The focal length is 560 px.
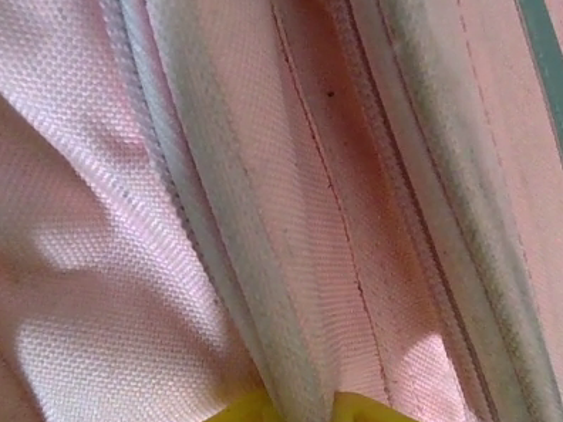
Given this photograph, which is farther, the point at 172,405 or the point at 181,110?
the point at 172,405

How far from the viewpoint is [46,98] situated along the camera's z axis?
79 millimetres

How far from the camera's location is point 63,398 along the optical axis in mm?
94

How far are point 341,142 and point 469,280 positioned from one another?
30 millimetres

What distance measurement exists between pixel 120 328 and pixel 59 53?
0.042m

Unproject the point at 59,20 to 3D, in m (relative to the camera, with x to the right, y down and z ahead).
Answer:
(-0.029, -0.025, 0.075)

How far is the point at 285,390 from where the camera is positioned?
0.262ft

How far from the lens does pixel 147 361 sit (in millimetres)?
91

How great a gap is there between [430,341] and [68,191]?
66 millimetres

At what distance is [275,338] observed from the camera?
7.8cm

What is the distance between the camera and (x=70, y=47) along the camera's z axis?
0.249 ft

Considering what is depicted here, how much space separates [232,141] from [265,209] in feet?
0.034

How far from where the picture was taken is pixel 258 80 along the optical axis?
0.076 meters

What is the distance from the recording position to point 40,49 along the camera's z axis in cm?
7.7

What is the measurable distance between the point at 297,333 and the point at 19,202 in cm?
4.6

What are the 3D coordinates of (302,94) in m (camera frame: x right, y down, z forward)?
(0.003, -0.018, 0.085)

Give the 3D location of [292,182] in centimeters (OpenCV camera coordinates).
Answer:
(0.2, -0.4, 8.1)

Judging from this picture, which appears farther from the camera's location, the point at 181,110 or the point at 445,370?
the point at 445,370

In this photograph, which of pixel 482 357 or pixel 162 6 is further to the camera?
pixel 482 357

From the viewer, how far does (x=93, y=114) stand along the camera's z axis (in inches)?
3.08
